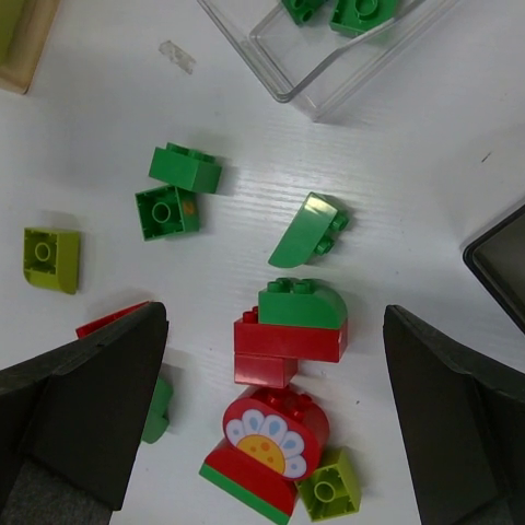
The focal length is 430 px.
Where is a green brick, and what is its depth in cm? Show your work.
Location: (50, 256)
Endpoints: (49, 288), (52, 230)
Span in pixels = √((52 - 49)² + (288 - 230)²) = 58 px
Real span ≈ 4.2 cm
Depth = focal length · real span / span in pixels = 430 · 4.2 / 58 = 31.1 cm
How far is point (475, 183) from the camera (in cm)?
24.0
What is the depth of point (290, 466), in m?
0.253
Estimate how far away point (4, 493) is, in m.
0.070
